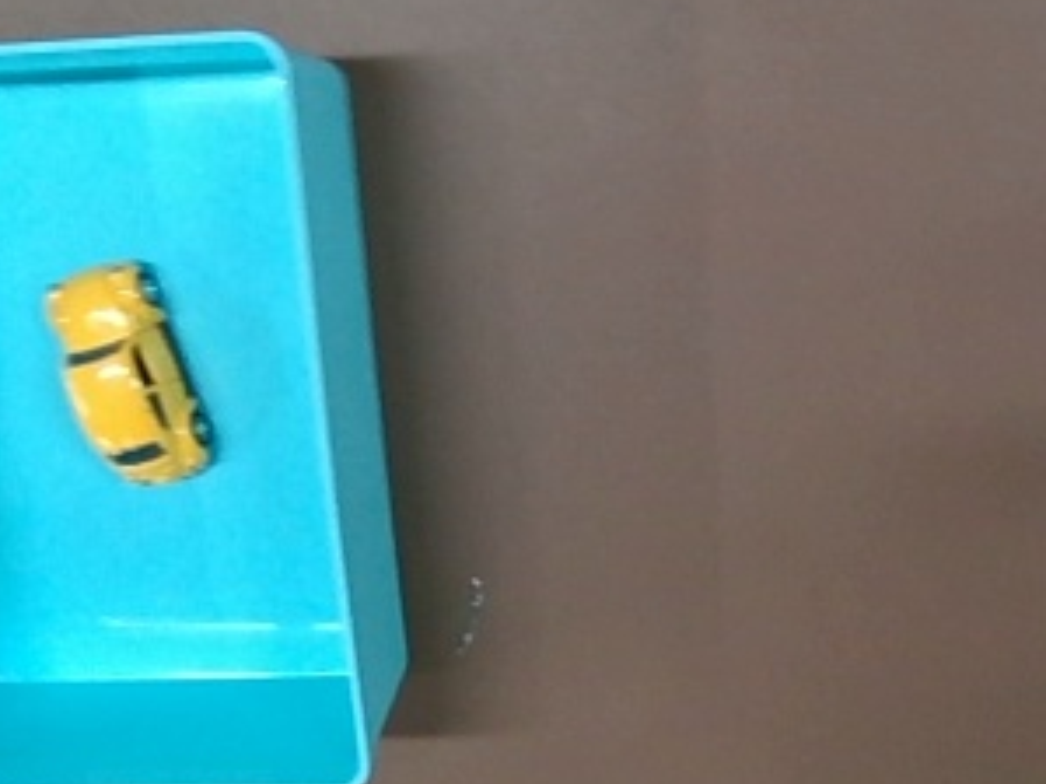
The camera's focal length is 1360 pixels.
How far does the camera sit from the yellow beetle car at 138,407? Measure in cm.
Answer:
Around 63.1 cm.
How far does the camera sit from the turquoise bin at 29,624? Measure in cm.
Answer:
Around 68.6 cm.
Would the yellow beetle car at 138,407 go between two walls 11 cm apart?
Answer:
Yes.
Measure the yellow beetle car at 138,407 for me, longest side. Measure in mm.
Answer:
Around 104 mm.
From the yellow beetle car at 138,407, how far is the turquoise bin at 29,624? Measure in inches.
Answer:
Around 5.8 in.
